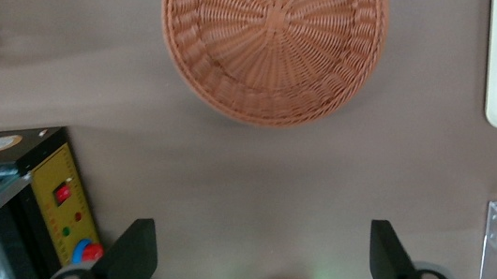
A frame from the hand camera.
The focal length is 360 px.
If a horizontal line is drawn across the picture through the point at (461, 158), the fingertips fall below it.
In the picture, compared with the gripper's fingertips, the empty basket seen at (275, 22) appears higher.
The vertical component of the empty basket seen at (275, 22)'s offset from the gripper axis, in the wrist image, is 11.4 cm up.
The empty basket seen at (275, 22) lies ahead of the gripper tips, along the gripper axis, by 37.2 cm.
